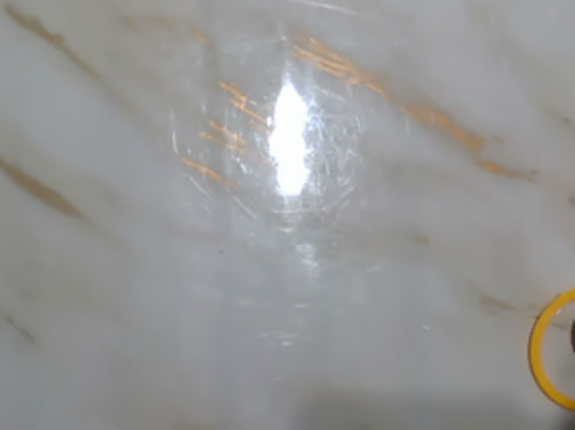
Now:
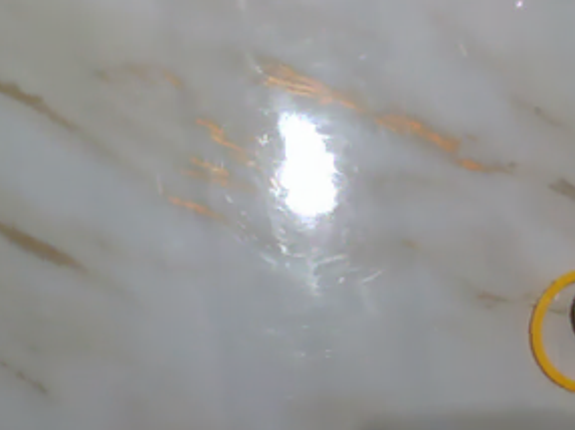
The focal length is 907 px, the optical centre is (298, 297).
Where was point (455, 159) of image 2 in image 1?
[477, 159]
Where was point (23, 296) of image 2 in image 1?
[20, 240]
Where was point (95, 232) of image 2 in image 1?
[102, 184]
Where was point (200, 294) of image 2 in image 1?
[201, 261]
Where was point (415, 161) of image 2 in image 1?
[437, 155]
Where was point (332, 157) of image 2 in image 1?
[354, 140]
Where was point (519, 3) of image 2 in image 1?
[564, 8]
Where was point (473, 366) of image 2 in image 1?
[467, 369]
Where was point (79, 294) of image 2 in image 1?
[78, 245]
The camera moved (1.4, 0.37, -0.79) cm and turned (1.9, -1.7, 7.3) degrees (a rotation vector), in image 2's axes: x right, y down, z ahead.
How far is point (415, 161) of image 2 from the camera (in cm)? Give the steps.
Match in image 1: (437, 155)
Lens distortion: small
Without the rotation = (437, 155) rotated by (-1.9, 1.7, -7.3) degrees = (447, 167)
Parallax in x = 447 - 415 = 32 px
Pixels from centre = 447 - 298 = 149 px
Depth = (focal length · move right - pixels from centre · move ahead) / parallax = (907 · 1.4 - 149 · (-0.79)) / 32 = (1269.8 - (-117.71)) / 32 = 1387.51 / 32 = 43.4 cm
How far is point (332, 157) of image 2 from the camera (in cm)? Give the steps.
Match in image 1: (354, 140)
Lens distortion: small
Without the rotation = (354, 140) rotated by (-1.9, 1.7, -7.3) degrees = (362, 163)
Parallax in x = 362 - 332 = 30 px
Pixels from centre = 362 - 298 = 64 px
Depth = (focal length · move right - pixels from centre · move ahead) / parallax = (907 · 1.4 - 64 · (-0.79)) / 30 = (1269.8 - (-50.56)) / 30 = 1320.36 / 30 = 44.0 cm
